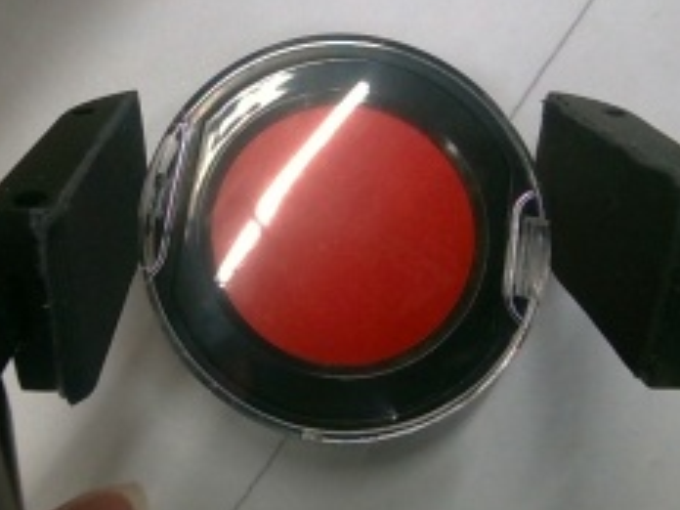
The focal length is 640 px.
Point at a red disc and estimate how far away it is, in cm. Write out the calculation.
Pixel: (344, 224)
Endpoints: (227, 177), (460, 294)
Apparent size = sqrt((460 - 227)^2 + (294 - 177)^2) = 261 px
Actual size: about 3.6 cm
Distance from the camera = focal length * actual size / apparent size = 640 * 3.6 / 261 = 8.8 cm
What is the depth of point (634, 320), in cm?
7.8
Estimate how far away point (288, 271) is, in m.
0.088
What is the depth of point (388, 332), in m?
0.086
